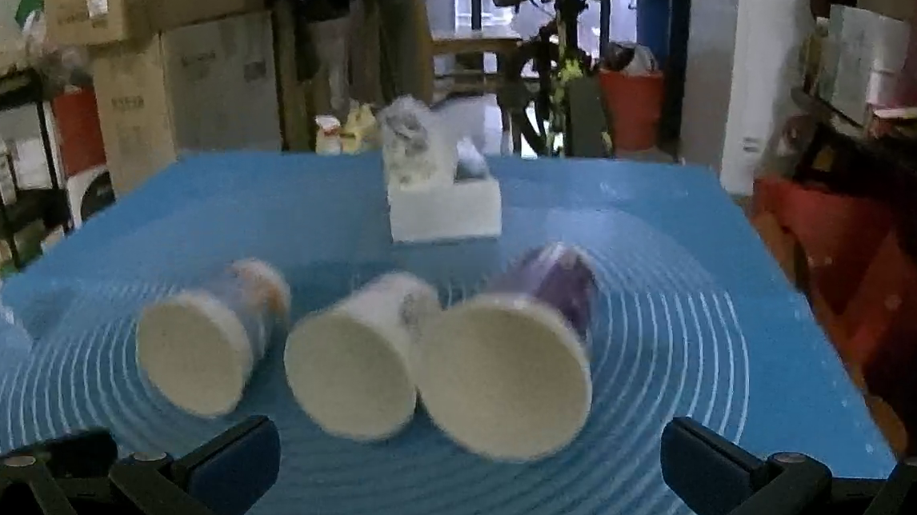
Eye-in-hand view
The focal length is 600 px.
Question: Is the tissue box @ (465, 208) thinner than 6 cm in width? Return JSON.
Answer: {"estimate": true}

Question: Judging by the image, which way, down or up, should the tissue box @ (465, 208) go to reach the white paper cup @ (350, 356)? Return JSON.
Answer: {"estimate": "down"}

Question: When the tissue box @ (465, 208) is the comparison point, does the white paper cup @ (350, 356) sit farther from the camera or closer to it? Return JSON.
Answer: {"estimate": "closer"}

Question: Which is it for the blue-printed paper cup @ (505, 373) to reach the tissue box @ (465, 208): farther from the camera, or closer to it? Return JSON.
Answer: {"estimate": "farther"}

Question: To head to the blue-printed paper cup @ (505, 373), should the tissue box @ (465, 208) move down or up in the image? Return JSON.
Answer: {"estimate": "down"}

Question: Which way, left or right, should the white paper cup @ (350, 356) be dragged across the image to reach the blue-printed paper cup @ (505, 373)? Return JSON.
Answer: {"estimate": "right"}

